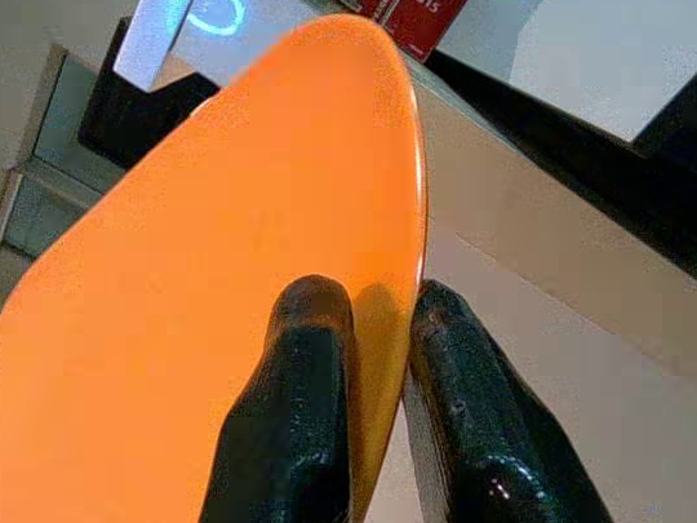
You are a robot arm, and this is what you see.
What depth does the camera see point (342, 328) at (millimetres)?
79 mm
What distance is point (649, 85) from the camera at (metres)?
0.318 m
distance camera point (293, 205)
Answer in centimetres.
14.8 cm
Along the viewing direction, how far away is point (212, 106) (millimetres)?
204 mm
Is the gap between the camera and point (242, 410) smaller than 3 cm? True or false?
false
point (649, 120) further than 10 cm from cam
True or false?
true
